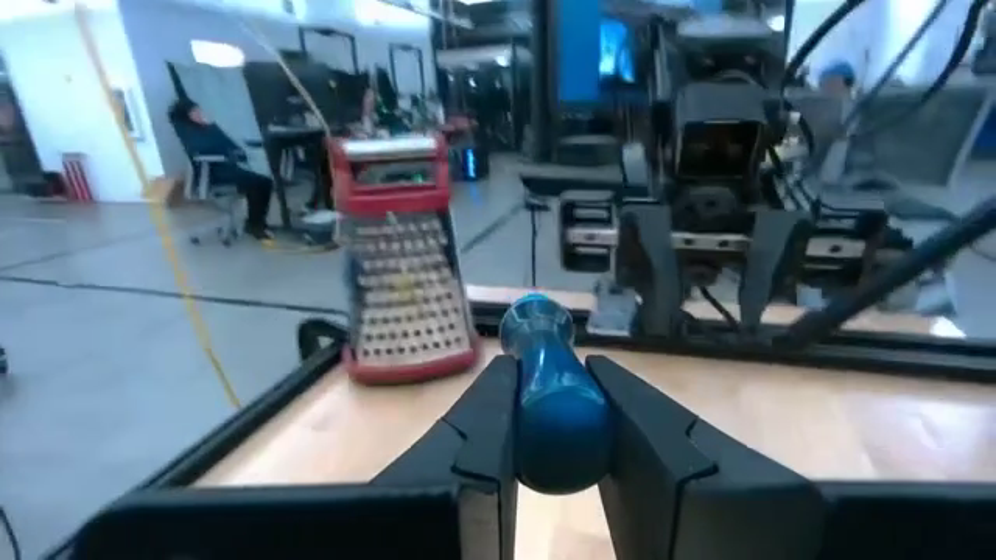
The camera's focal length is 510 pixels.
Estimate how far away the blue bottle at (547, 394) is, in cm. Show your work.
True span ≈ 1.4 cm
Endpoints: (519, 398), (599, 387)
Span in pixels = √((599 − 519)² + (398 − 387)²) = 81 px
Depth = focal length × true span / span in pixels = 510 × 1.4 / 81 = 8.8 cm
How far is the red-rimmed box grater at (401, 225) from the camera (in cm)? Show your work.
True span ≈ 25.4 cm
Endpoints: (395, 138), (412, 382)
Span in pixels = √((412 − 395)² + (382 − 138)²) = 245 px
Depth = focal length × true span / span in pixels = 510 × 25.4 / 245 = 52.9 cm
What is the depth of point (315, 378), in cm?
56.3
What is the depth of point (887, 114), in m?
1.312
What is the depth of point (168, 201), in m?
5.499
